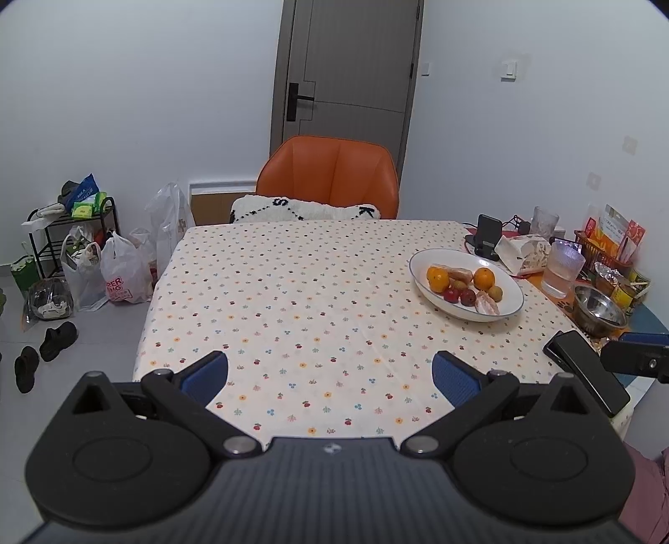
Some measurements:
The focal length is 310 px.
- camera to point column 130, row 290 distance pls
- 138 cm
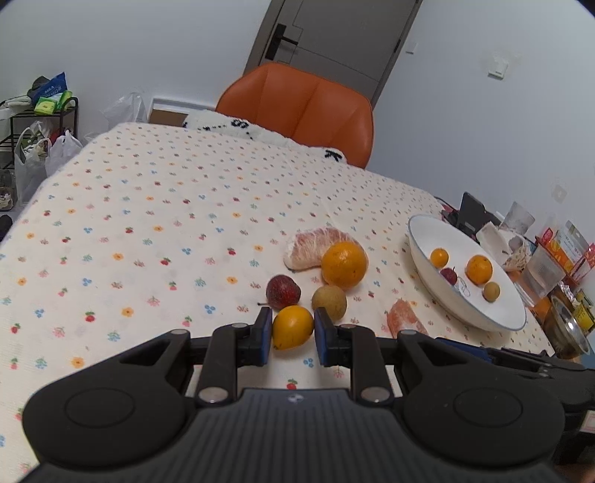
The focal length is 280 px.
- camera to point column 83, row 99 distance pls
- 111 cm
